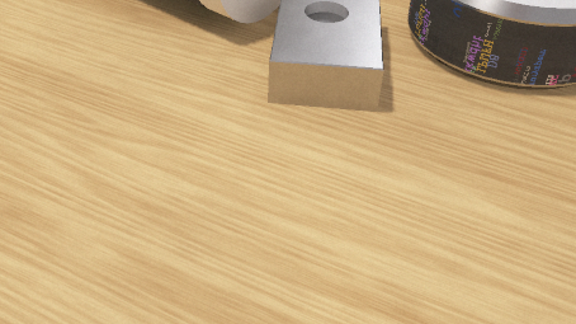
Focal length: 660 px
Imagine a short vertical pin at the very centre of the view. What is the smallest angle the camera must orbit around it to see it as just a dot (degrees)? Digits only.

49

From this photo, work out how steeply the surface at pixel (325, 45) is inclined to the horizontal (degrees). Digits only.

0

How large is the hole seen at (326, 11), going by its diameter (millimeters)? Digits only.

18

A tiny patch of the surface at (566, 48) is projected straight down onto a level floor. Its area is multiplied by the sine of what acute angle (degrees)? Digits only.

0

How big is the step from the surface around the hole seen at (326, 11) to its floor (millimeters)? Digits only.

5

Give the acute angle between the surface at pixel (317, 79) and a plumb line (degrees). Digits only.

0

